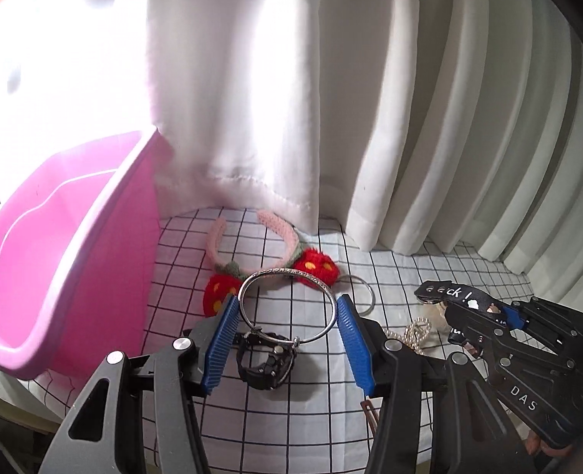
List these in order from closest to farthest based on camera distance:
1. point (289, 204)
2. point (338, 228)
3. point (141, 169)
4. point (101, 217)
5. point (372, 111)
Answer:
point (101, 217)
point (141, 169)
point (372, 111)
point (289, 204)
point (338, 228)

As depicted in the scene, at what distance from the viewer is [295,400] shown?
0.223m

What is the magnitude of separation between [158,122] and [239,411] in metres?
0.406

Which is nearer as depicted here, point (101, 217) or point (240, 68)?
point (101, 217)

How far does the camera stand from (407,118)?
248mm

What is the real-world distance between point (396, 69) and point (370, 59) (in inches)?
2.25

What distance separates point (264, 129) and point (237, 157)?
0.087 metres

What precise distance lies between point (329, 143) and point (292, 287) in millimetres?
243

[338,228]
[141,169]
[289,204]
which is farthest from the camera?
[338,228]

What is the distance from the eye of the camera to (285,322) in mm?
297

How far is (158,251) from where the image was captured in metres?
0.356

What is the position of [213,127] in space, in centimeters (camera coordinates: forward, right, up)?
(36.2, -13.4, 18.9)

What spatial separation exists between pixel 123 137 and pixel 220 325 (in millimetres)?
356

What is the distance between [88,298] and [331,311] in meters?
0.291

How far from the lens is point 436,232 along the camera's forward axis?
44.4 cm

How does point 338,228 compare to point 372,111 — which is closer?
point 372,111

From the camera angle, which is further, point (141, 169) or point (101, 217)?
point (141, 169)

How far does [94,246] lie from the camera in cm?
14.0

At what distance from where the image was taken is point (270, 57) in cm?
24.8

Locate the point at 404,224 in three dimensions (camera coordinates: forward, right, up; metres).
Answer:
(0.376, 0.194, 0.021)

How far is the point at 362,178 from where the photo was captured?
344 millimetres

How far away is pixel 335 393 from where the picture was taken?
23.3 centimetres

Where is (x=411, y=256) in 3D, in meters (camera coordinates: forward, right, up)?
(0.420, 0.234, -0.038)
